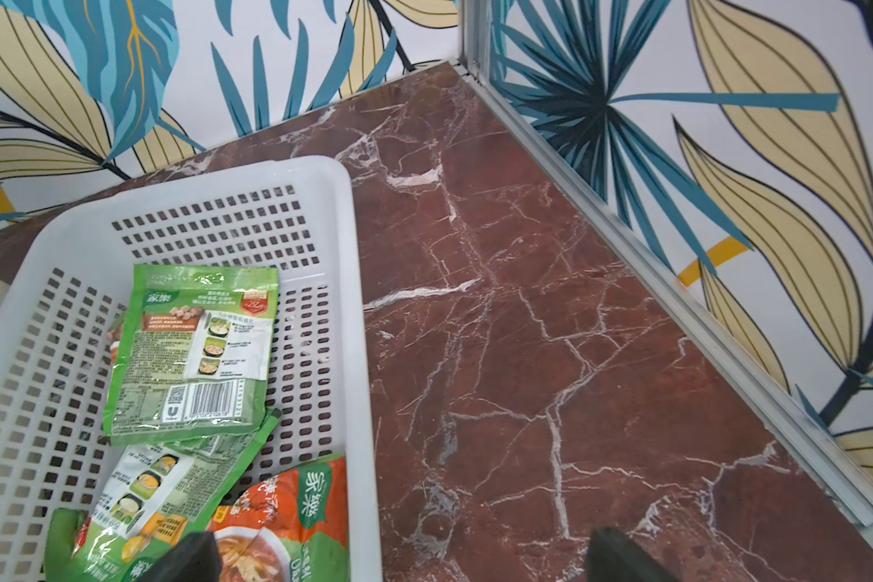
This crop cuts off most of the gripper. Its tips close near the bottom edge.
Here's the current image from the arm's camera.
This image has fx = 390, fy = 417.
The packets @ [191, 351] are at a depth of 33.9 cm.
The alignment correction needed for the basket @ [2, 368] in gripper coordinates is 27.7 cm to the left and 5.8 cm down.
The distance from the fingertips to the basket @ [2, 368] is 32.7 cm.
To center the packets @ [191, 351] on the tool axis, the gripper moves 18.2 cm to the left and 8.2 cm down.
